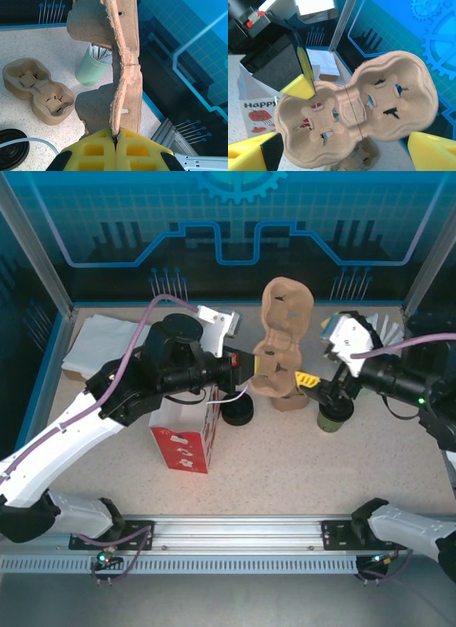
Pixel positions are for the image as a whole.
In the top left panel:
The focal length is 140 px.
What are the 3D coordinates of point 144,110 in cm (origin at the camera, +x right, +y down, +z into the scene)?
(15.2, 12.6, 69.1)

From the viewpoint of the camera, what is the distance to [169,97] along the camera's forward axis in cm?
69.3

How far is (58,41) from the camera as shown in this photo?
64.9cm

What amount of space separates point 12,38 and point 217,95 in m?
0.848

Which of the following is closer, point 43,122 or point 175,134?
point 43,122

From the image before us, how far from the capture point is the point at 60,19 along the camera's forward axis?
71.7 centimetres

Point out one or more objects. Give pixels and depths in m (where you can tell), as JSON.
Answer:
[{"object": "brown pulp cup carrier", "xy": [121, 71]}, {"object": "round black lid", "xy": [12, 149], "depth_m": 0.333}]

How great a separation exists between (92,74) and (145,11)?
379 mm

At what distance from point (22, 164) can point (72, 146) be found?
0.407m

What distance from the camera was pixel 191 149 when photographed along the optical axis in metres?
0.706

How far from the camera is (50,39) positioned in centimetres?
63.2

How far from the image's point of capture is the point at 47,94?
40.7 centimetres

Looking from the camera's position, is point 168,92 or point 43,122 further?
point 168,92

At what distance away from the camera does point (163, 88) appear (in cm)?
69.9

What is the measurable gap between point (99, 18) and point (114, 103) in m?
0.053

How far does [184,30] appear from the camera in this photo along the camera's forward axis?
0.552 m

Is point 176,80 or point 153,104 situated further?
point 153,104

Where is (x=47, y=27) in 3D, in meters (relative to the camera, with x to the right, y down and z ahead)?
(-0.325, -0.280, 0.668)
